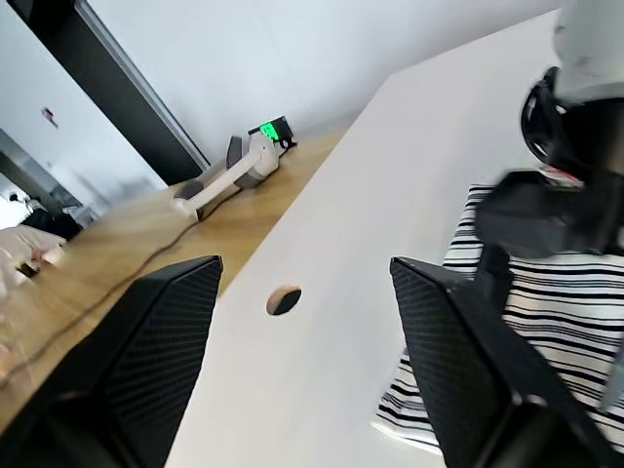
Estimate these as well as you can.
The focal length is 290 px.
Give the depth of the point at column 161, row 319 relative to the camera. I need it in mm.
65 mm
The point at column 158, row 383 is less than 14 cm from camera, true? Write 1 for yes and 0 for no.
1
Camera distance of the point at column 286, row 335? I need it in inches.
12.3 in
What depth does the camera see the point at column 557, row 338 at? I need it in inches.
7.4 in
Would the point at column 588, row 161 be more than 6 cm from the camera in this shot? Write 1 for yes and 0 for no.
1
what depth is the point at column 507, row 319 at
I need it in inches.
8.4 in
